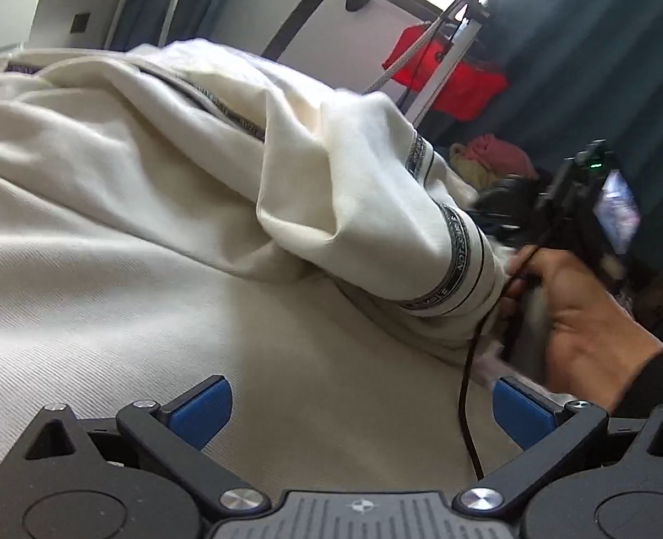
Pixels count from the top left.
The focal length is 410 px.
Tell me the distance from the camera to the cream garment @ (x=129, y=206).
Estimated at 7.8 inches.
